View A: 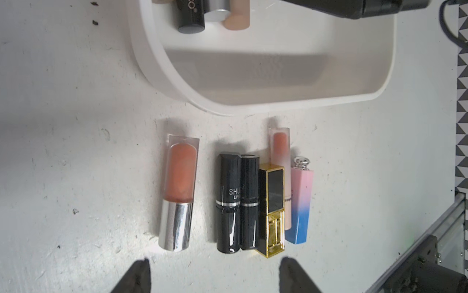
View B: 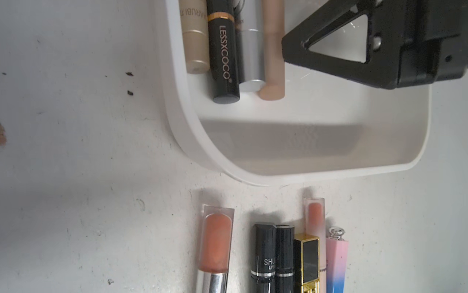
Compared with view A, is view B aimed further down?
no

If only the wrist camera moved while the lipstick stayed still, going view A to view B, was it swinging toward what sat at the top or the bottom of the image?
the top

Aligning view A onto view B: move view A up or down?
down

